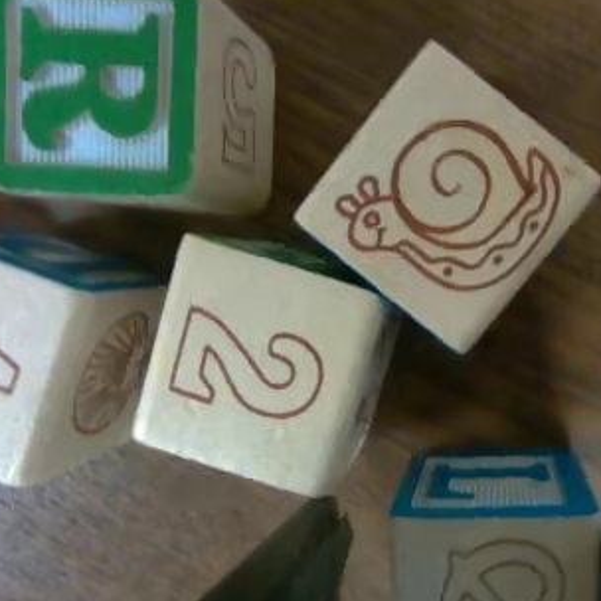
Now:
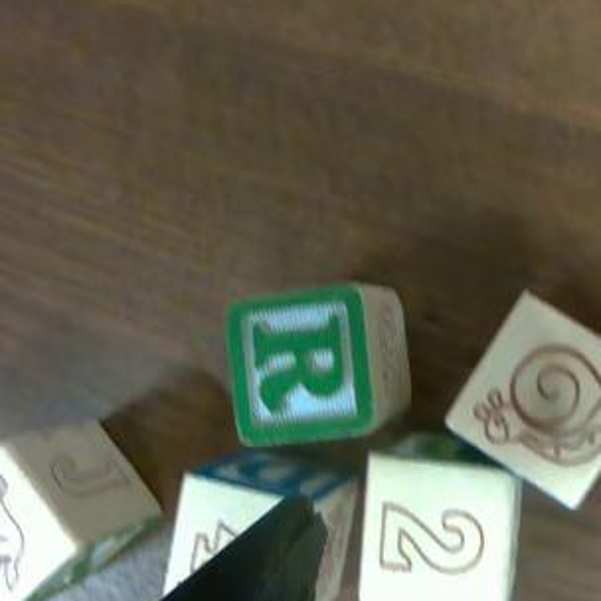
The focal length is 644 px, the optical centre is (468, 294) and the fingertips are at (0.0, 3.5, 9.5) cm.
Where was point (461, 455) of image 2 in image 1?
[316, 267]
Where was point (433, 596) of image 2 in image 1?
[238, 442]
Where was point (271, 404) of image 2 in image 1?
[40, 137]
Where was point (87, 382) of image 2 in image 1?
out of view
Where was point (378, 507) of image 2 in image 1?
[182, 310]
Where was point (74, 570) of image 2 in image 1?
out of view
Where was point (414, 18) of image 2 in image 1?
out of view
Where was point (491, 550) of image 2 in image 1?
[329, 392]
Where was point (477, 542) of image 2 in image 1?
[313, 381]
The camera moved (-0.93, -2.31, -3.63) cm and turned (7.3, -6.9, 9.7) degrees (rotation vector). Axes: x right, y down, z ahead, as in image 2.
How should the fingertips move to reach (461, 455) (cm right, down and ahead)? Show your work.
Same point in image 1: (316, 267)
Lens distortion: small
Corrected for the turn = (316, 267) rotated by (-7.3, 6.9, -9.7) degrees = (400, 368)
Disparity in y = 368 - 455 = -87 px
Pixels from centre = 368 - 294 = 74 px
Depth = (focal length * move down - pixels from centre * move ahead) / disparity = (644 * (-2.31) - 74 * (-3.63)) / (-87) = (-1487.64 - (-268.62)) / (-87) = -1219.02 / (-87) = 14.0 cm
Right of the camera = (x - centre x) * depth / focal length = (461 - 468) * 14.0 / 644 = -0.2 cm
Down from the camera = (y - centre y) * depth / focal length = (455 - 294) * 14.0 / 644 = 3.5 cm
Offset = (right, down, depth) - fingertips = (-0.2, 3.5, 14.0) - (0.0, 3.5, 9.5) = (-0.2, 0.0, 4.5) cm
Would the fingertips close on that exact spot? no
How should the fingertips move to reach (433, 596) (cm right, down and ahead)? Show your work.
Same point in image 1: (238, 442)
Lens distortion: small
Corrected for the turn = (238, 442) rotated by (-7.3, 6.9, -9.7) degrees = (349, 556)
Disparity in x = 349 - 433 = -84 px
Pixels from centre = 349 - 468 = -119 px
Depth = (focal length * move right - pixels from centre * move ahead) / disparity = (644 * (-0.93) - (-119) * (-3.63)) / (-84) = (-598.92 - 431.97) / (-84) = -1030.89 / (-84) = 12.3 cm
Right of the camera = (x - centre x) * depth / focal length = (433 - 468) * 12.3 / 644 = -0.7 cm
Down from the camera = (y - centre y) * depth / focal length = (596 - 294) * 12.3 / 644 = 5.8 cm
Offset = (right, down, depth) - fingertips = (-0.7, 5.8, 12.3) - (0.0, 3.5, 9.5) = (-0.7, 2.3, 2.8) cm
Would the fingertips close on that exact spot? no
